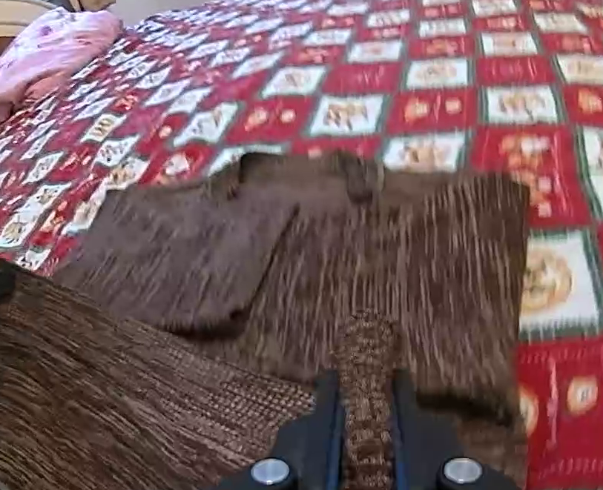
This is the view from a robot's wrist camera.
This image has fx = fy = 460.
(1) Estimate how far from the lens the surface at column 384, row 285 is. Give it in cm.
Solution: 30.2
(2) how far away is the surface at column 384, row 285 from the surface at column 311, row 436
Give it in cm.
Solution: 22.2
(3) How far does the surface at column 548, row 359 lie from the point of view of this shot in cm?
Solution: 22.5
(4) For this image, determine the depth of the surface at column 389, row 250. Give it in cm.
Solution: 32.5
